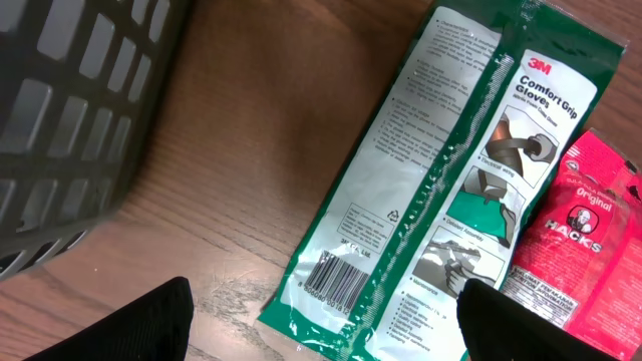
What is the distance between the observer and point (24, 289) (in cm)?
22.9

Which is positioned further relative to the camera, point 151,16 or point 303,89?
point 303,89

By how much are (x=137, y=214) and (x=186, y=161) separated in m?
0.051

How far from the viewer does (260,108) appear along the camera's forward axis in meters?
0.239

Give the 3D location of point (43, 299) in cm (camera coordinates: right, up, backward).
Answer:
(-19.9, -8.4, -23.0)

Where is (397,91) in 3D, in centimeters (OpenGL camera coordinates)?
(5.4, 6.4, -23.3)

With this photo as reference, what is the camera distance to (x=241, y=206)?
0.236m

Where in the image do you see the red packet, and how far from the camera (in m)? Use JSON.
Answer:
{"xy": [588, 231], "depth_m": 0.211}

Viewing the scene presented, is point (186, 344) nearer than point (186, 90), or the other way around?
point (186, 344)

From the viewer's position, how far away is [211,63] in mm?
239

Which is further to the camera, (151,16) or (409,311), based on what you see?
(409,311)

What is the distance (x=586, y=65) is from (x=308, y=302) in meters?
0.259

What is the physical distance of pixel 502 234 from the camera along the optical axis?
22.1 centimetres

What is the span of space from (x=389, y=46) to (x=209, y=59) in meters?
0.135

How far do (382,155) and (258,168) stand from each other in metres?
0.090

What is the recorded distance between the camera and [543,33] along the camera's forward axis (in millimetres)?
233

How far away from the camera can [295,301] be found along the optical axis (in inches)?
8.85

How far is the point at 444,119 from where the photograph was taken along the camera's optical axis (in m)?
0.226
